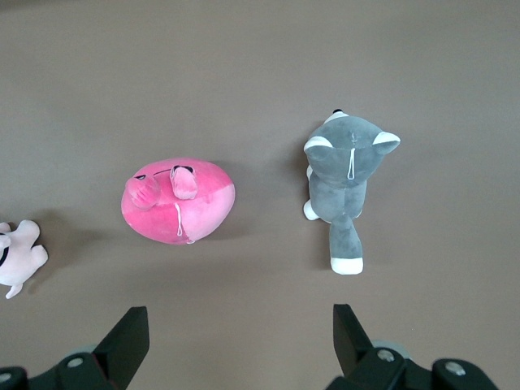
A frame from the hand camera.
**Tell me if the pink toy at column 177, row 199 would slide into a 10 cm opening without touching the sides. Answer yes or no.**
no

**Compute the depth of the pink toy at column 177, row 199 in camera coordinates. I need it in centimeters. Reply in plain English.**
The camera is separated from the pink toy at column 177, row 199 by 46 cm.

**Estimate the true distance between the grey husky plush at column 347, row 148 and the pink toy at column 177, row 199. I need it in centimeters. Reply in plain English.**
The vector from the grey husky plush at column 347, row 148 to the pink toy at column 177, row 199 has a length of 26 cm.

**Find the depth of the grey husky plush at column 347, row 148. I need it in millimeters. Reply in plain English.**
In camera coordinates, the grey husky plush at column 347, row 148 has a depth of 455 mm.

